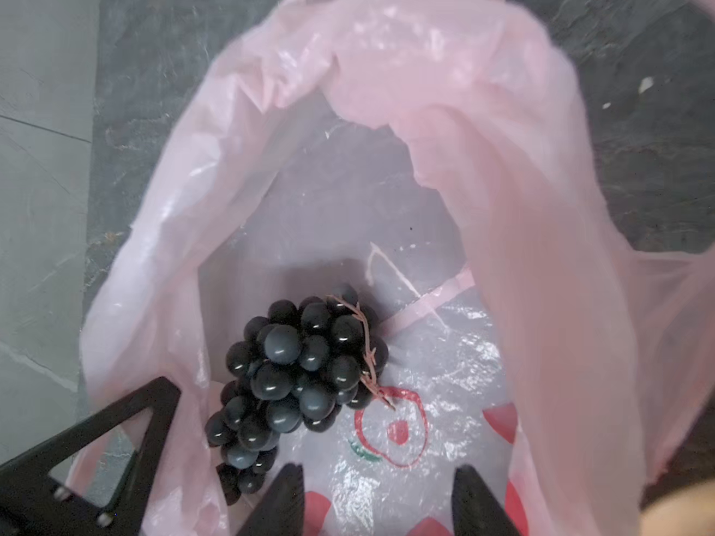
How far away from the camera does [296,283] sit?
0.261 m

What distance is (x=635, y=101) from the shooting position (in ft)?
0.534

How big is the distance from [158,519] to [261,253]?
16.2 centimetres

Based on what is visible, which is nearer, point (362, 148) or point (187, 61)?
point (362, 148)

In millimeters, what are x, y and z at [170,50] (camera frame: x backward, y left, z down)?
(-339, 165, -181)

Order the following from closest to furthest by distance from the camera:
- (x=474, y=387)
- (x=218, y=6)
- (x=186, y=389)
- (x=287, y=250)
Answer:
(x=474, y=387) → (x=186, y=389) → (x=287, y=250) → (x=218, y=6)

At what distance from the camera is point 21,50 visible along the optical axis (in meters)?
0.422

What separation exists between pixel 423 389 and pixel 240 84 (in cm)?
17.0

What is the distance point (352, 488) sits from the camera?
0.762ft

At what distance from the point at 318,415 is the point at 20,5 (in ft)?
1.742

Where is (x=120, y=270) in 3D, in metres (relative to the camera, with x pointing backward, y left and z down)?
(-0.162, 0.100, 0.001)

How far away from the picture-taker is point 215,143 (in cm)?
12.5

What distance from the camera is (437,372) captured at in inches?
8.17

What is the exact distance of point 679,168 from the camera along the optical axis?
15.4 cm

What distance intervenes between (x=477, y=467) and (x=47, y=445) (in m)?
0.205

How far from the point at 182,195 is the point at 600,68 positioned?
0.637ft

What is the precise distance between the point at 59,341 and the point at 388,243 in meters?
0.467

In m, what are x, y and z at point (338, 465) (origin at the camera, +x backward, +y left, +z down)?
(-0.238, 0.011, 0.120)

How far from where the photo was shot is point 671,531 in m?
0.106

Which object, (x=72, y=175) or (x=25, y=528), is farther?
(x=72, y=175)

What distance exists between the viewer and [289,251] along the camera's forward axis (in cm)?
26.6

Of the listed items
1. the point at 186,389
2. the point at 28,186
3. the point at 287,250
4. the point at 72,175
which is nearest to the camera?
the point at 186,389

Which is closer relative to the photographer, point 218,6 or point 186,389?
point 186,389
